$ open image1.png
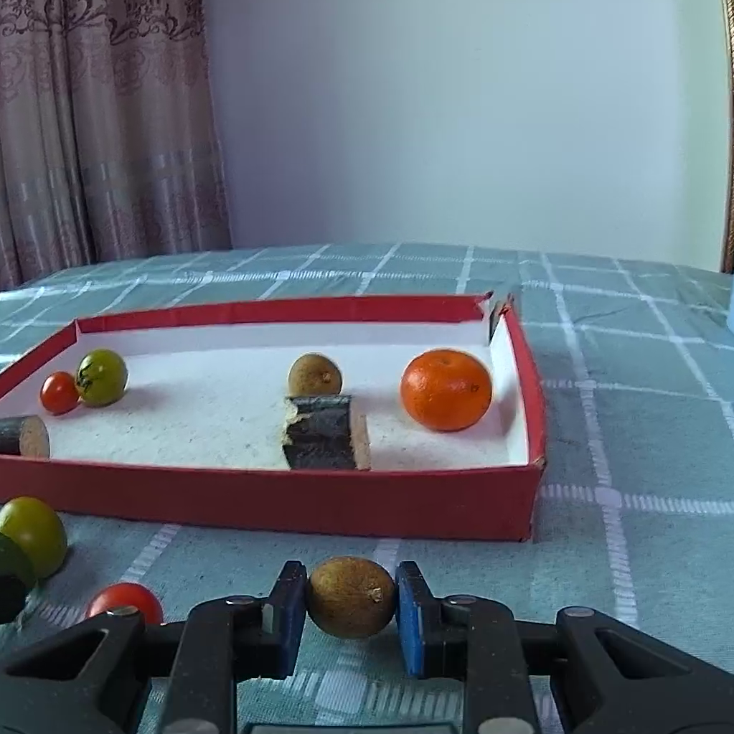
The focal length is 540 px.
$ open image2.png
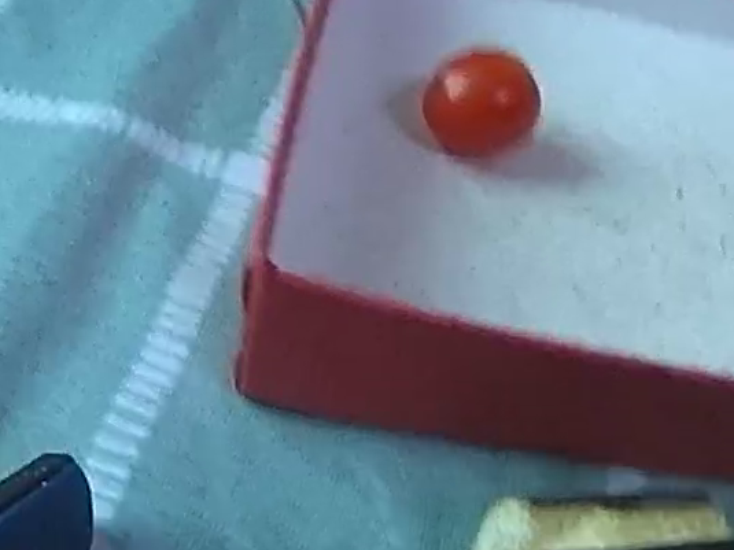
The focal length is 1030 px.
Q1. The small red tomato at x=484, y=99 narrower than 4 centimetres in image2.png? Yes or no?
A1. yes

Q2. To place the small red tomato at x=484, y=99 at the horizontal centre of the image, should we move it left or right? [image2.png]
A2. left

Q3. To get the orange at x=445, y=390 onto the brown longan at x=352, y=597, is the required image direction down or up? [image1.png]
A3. down

